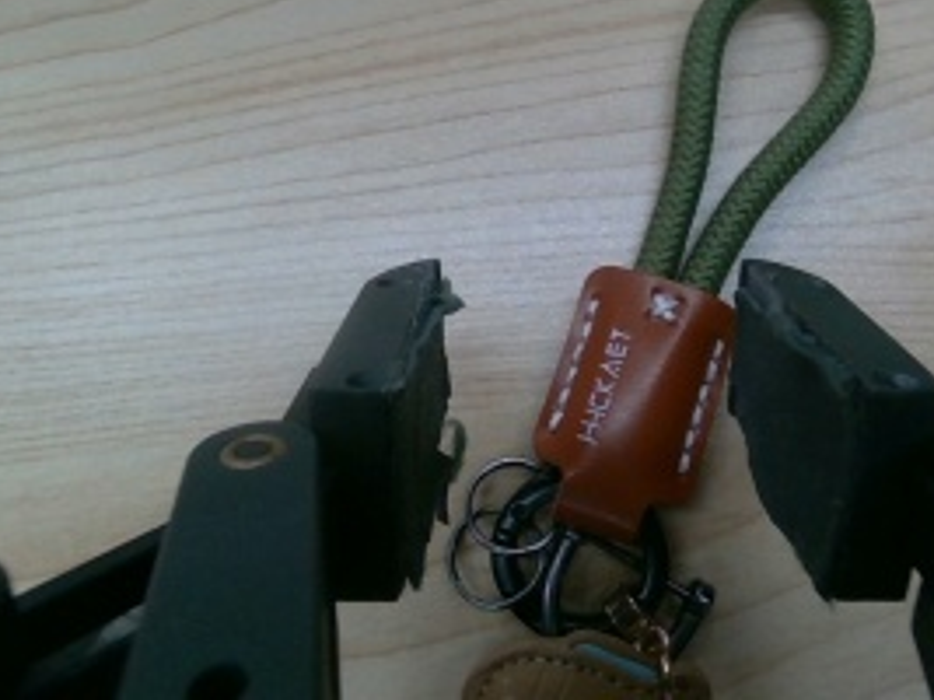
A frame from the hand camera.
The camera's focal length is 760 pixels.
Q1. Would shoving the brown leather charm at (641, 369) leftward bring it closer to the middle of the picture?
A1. yes

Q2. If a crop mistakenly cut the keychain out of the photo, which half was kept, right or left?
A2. left

